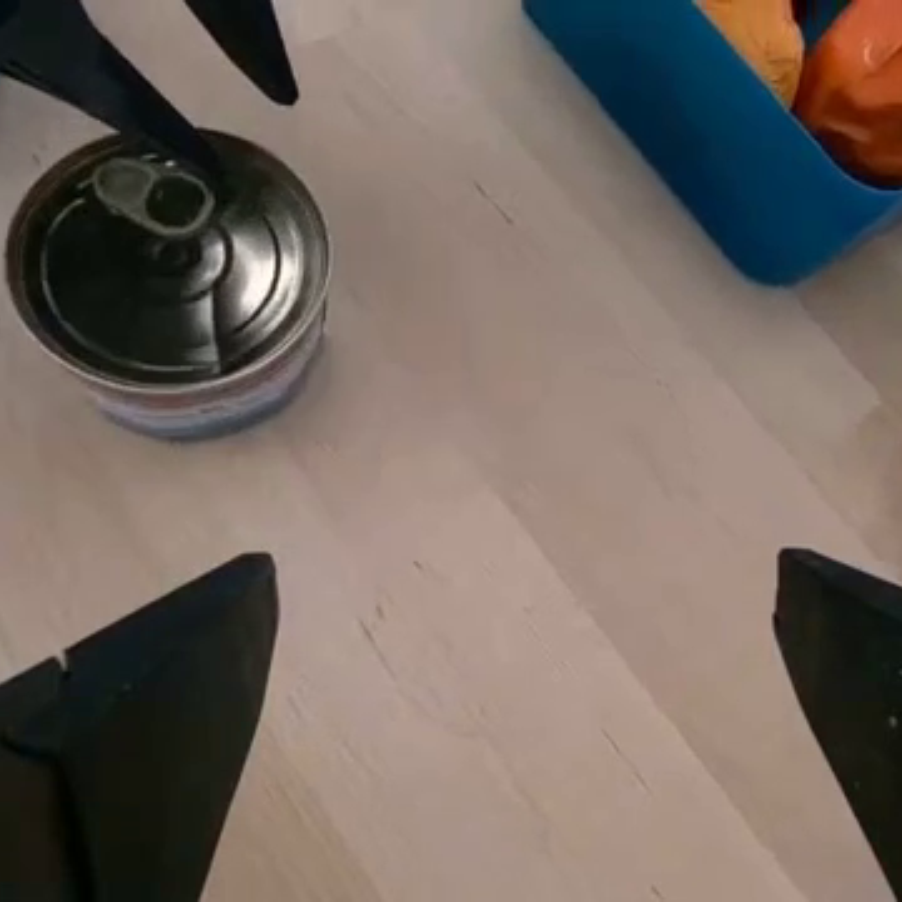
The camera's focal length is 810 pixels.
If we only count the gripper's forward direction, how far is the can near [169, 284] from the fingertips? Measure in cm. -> Approximately 12.4 centimetres.
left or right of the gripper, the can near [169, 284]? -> Hmm, left.
